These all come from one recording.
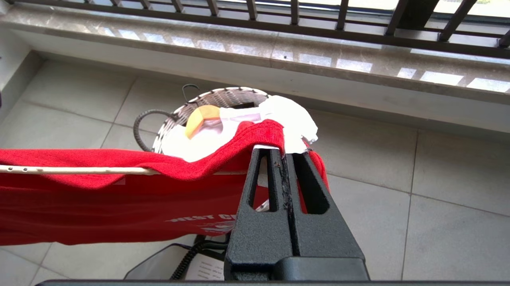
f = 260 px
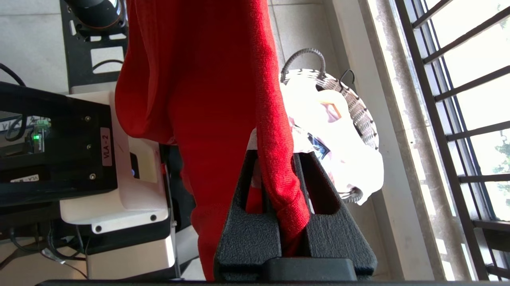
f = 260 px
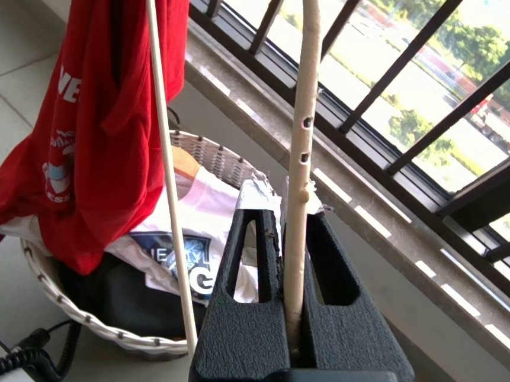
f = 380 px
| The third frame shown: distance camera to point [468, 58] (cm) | 63.7 |
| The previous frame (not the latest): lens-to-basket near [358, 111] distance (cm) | 77.5 |
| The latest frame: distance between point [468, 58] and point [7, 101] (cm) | 101.6 |
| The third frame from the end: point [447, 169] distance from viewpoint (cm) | 85.5 |
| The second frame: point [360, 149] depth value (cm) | 71.4 |
